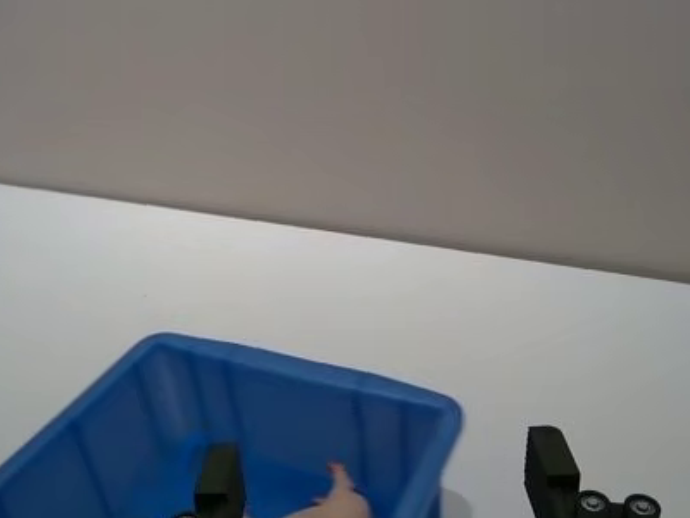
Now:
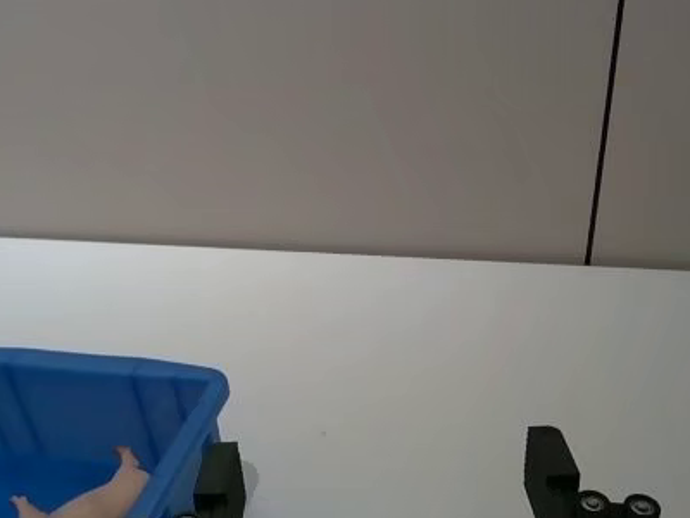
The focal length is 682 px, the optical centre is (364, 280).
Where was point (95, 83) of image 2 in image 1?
[306, 65]
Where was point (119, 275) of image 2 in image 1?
[312, 265]
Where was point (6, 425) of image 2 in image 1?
[214, 420]
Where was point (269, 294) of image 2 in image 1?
[471, 302]
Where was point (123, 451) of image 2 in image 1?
[336, 468]
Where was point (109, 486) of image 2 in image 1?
[324, 507]
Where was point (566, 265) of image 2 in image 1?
out of view
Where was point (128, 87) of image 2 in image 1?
[340, 70]
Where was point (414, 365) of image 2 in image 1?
[642, 403]
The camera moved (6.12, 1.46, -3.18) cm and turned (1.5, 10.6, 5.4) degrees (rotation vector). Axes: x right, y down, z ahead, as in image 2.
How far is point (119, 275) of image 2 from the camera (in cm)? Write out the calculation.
In image 1: (312, 265)
Lens distortion: small
With the camera's turn undone = (312, 265) rotated by (-1.5, -10.6, -5.4) degrees = (182, 294)
Parallax in x = 182 - 119 = 63 px
Pixels from centre = 182 - 364 = -182 px
Depth = (focal length * move right - pixels from centre * move ahead) / parallax = (682 * 6.12 - (-182) * (-3.18)) / 63 = (4173.84 - 578.76) / 63 = 3595.08 / 63 = 57.1 cm
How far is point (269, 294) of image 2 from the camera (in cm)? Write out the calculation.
In image 1: (471, 302)
Lens distortion: small
With the camera's turn undone = (471, 302) rotated by (-1.5, -10.6, -5.4) degrees = (347, 315)
Parallax in x = 347 - 269 = 78 px
Pixels from centre = 347 - 364 = -17 px
Depth = (focal length * move right - pixels from centre * move ahead) / parallax = (682 * 6.12 - (-17) * (-3.18)) / 78 = (4173.84 - 54.06) / 78 = 4119.78 / 78 = 52.8 cm
